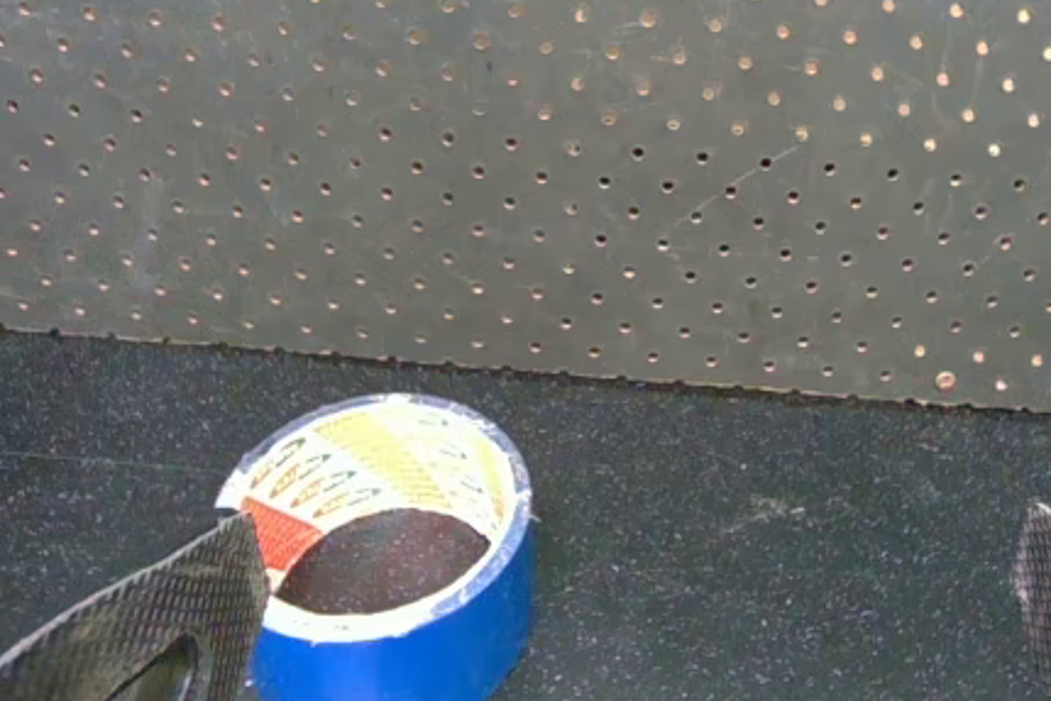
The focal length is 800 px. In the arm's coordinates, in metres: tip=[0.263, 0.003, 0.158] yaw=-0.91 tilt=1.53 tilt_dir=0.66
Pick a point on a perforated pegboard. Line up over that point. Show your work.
Perforated pegboard: pixel (837, 111)
Spot straight below the gripper: below the image
Offset right in the image: about 0.074 m
Offset up in the image: about 0.232 m
Image right, in the arm's axes = (cos(yaw), sin(yaw)) = (cos(-0.91), sin(-0.91)) = (0.614, -0.790)
Image up, in the arm's axes = (-sin(yaw), cos(yaw)) = (0.790, 0.614)
Move = offset right * image right + offset up * image up = 0.074 * (0.614, -0.790) + 0.232 * (0.790, 0.614) = (0.229, 0.084) m
Goal = tip + move = (0.263, 0.003) + (0.229, 0.084) = (0.492, 0.087) m
Length of the move = sqrt(0.229^2 + 0.084^2) = 0.244 m
Lined up before the move (within 0.02 m)? 0.244 >= 0.02, so no
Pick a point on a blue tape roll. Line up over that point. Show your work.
Blue tape roll: pixel (431, 653)
Spot straight below the gripper: below the image
Offset right in the image: about -0.047 m
Offset up in the image: about 0.057 m
Image right, in the arm's axes = (cos(yaw), sin(yaw)) = (cos(-0.91), sin(-0.91)) = (0.614, -0.790)
Image up, in the arm's axes = (-sin(yaw), cos(yaw)) = (0.790, 0.614)
Move = offset right * image right + offset up * image up = -0.047 * (0.614, -0.790) + 0.057 * (0.790, 0.614) = (0.016, 0.072) m
Goal = tip + move = (0.263, 0.003) + (0.016, 0.072) = (0.279, 0.075) m
Length of the move = sqrt(0.016^2 + 0.072^2) = 0.074 m
Lined up before the move (within 0.02 m)? 0.074 >= 0.02, so no
